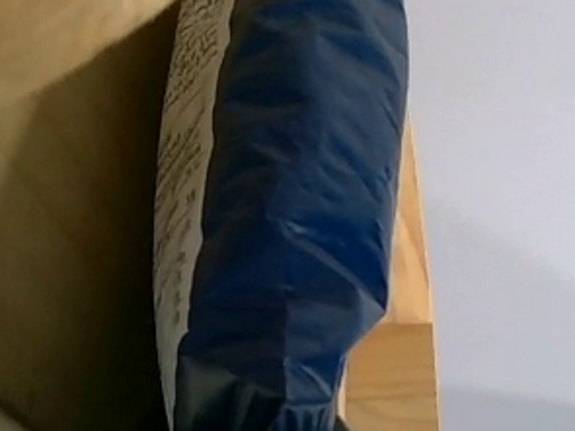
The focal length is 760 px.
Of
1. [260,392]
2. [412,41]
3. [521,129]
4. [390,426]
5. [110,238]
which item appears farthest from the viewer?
[521,129]

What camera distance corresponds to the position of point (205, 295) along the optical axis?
0.10 meters

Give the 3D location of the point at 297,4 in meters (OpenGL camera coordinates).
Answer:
(0.001, 0.032, -0.120)

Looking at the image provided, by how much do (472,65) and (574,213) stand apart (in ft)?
0.62

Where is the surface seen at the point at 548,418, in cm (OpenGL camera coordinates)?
(33.1, -25.7, -95.2)

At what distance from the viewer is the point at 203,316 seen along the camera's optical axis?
3.85 inches

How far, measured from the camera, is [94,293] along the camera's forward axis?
12.3 cm

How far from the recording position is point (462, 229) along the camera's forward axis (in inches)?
24.95

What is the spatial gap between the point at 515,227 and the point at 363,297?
553 mm

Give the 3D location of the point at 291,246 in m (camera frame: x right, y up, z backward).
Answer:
(0.000, -0.004, -0.100)

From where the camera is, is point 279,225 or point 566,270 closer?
point 279,225

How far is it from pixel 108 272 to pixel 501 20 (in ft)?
1.28

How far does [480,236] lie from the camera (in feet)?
2.10

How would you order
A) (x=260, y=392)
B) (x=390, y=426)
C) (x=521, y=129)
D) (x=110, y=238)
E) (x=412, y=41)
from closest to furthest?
(x=260, y=392) < (x=110, y=238) < (x=390, y=426) < (x=412, y=41) < (x=521, y=129)

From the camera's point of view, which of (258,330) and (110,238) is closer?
(258,330)

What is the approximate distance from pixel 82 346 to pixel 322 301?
0.139ft

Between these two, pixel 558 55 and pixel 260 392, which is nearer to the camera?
pixel 260 392

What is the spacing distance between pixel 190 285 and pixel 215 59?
37mm

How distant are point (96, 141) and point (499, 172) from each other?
48.8cm

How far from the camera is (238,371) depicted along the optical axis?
9.4 centimetres

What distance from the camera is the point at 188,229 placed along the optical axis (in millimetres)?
107

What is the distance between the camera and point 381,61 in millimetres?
123

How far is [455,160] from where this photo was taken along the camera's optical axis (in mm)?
564
